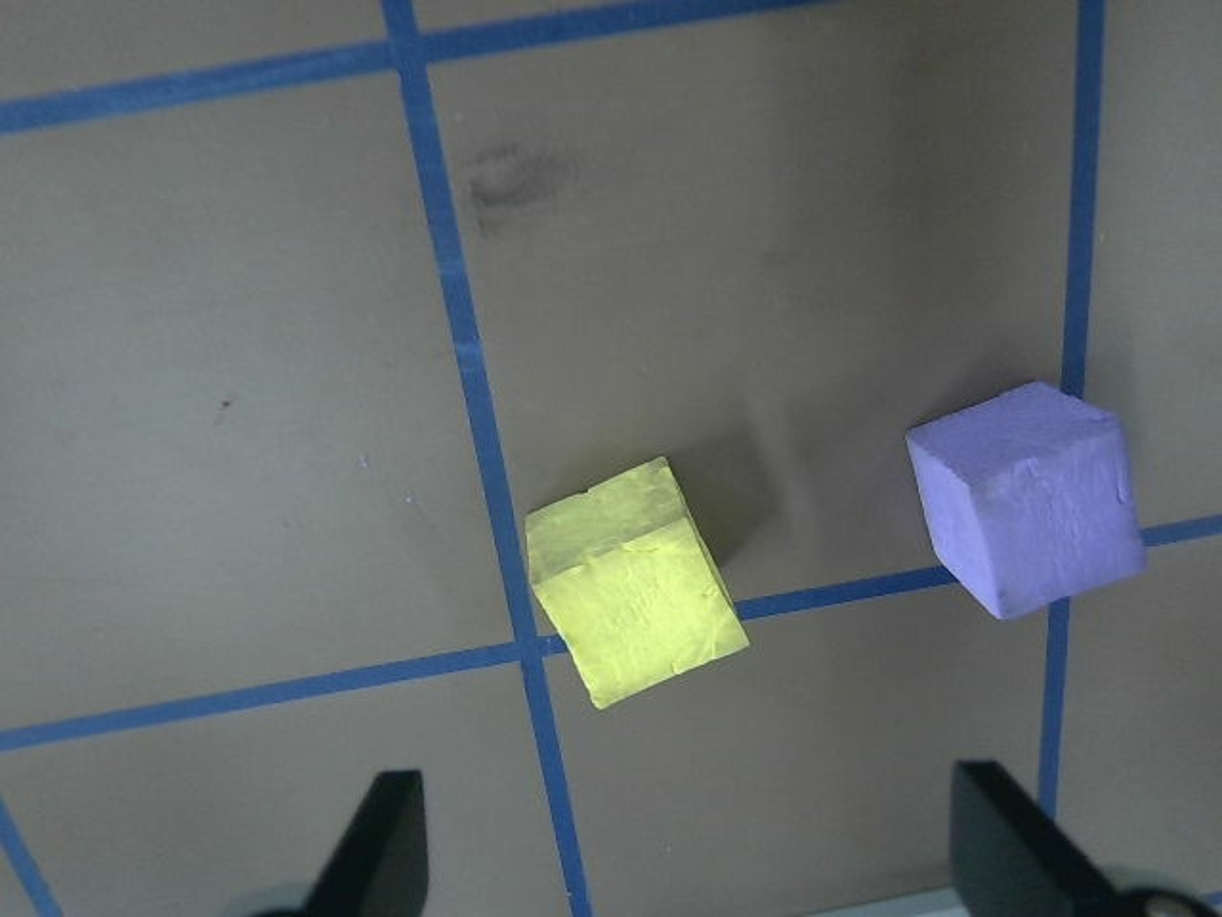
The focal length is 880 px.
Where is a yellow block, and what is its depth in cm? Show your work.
Location: (636, 608)
Edge pixels: (586, 491), (668, 679)
Size in the image = sqrt((668 - 586)**2 + (679 - 491)**2) = 205 px
Actual size ~ 7.8 cm
Depth = focal length * actual size / size in the image = 880 * 7.8 / 205 = 33.5 cm
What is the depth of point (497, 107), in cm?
30.2
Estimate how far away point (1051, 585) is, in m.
0.323
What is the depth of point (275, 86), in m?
0.293
